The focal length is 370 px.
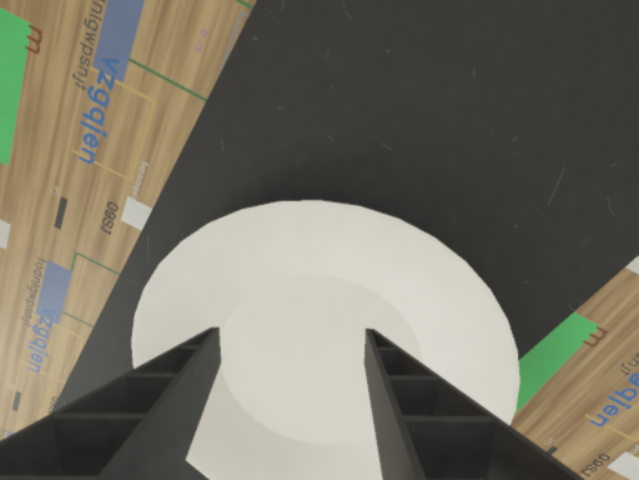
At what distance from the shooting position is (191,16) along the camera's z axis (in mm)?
180

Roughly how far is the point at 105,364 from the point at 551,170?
300 mm

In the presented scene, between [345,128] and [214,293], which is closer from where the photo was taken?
[345,128]

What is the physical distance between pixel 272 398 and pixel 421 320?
0.370ft

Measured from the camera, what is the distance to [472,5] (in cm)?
16.3

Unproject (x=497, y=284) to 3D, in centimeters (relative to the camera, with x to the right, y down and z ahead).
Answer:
(9.8, 2.4, 20.6)

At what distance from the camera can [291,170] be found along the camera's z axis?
198 mm

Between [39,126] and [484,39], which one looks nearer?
[484,39]

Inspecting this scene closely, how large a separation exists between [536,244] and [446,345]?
0.073 m

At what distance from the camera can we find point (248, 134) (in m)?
0.194

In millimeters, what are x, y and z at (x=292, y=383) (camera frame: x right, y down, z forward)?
(-17, 92, 241)

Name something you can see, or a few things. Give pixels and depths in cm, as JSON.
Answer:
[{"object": "plate", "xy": [311, 333], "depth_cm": 22.7}]

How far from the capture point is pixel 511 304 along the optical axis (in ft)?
0.684

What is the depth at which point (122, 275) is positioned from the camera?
23.4cm

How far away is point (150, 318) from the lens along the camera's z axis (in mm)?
218

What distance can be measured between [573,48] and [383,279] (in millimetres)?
137

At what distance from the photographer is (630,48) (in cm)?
16.1

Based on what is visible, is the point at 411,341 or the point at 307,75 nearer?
the point at 307,75
